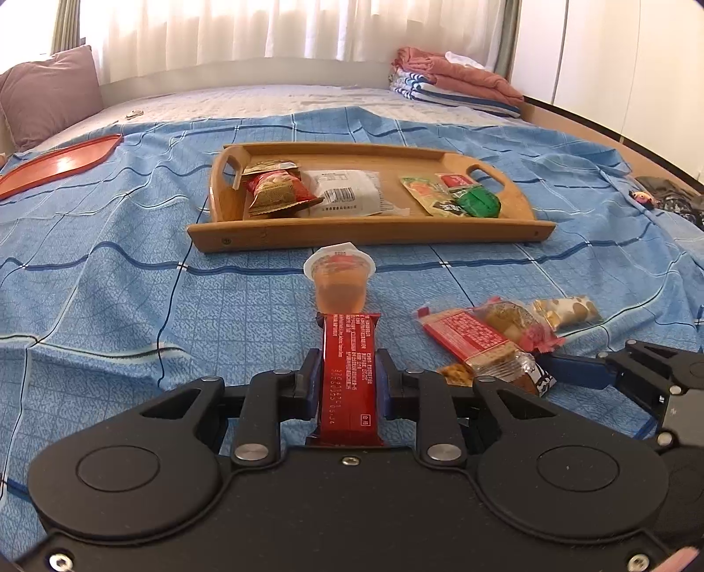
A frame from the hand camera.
Question: Pick the nearer of the long red snack bar at pixel (347, 373) and point (347, 201). Answer in a sentence.
Answer: I'd say the long red snack bar at pixel (347, 373).

Question: What depth does the camera see the jelly cup at pixel (339, 280) at? Answer in a sentence.
Answer: It's about 195 mm away.

Question: What's the spatial distance between the barcode at pixel (347, 193) and point (108, 165)? Tell me briefly.
Answer: Around 450 mm, point to point.

Question: distance camera the barcode at pixel (347, 193)
Answer in a sentence.
Answer: The depth is 292 mm.

Question: So how far away from us is the blue checked bedspread at pixel (111, 273) in this picture? Answer in a sentence.
Answer: The blue checked bedspread at pixel (111, 273) sits about 195 mm away.

Question: From this vantage point, how far off is the green packet at pixel (479, 203)? Tell me briefly.
Answer: Around 333 mm.

